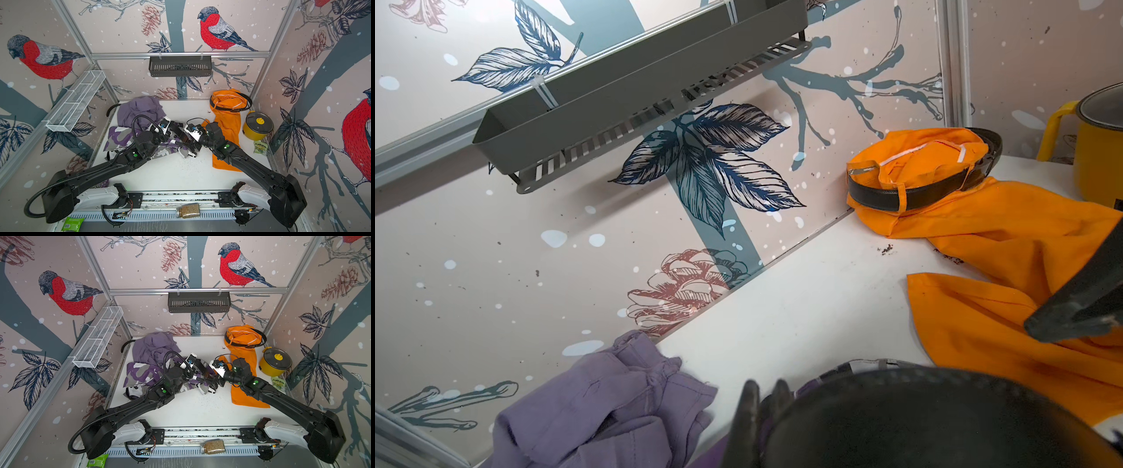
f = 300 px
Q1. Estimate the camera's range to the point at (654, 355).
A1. ~20.7 in

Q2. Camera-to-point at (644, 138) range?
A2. ~19.9 in

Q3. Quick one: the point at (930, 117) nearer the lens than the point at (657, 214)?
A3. no

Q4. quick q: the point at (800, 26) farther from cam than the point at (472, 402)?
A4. no

